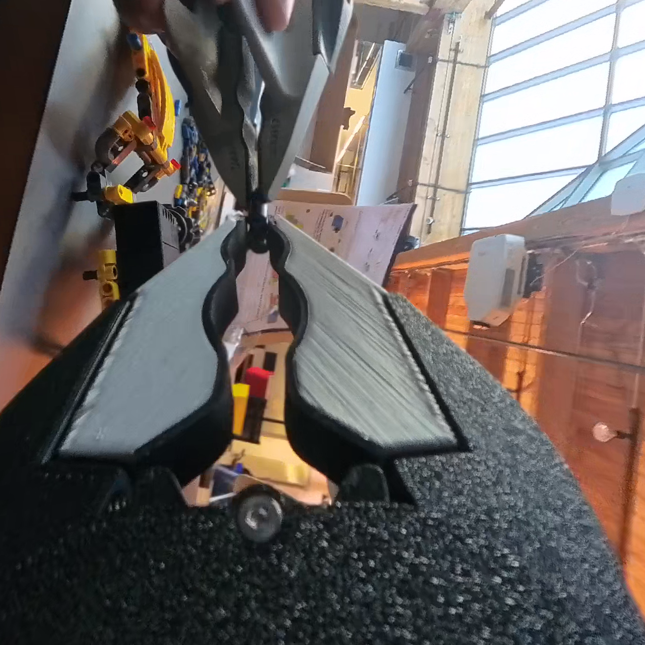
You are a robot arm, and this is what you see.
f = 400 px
Based on this photo, what's the distance between the black connector located at (257, 240) and the black block located at (146, 238)? (Unit: cm) Number only. 9.6
Based on this photo, what's the distance between pixel (51, 343) and the printed sheet located at (347, 233)? (Unit: cm) Number only. 69.1
Based on this photo, what's the distance between pixel (249, 134) and pixel (313, 127)? (Unit: cm) Number only. 74.6
Based on this photo, what's the distance between pixel (258, 418) and pixel (615, 543)? (Unit: cm) Number only. 273.5
Based on this photo, what's the distance between pixel (155, 447) and pixel (624, 220)? (Unit: cm) Number only. 337.8
20 centimetres: is the black connector located at (257, 240) farther than that from the camera? (Y/N) N
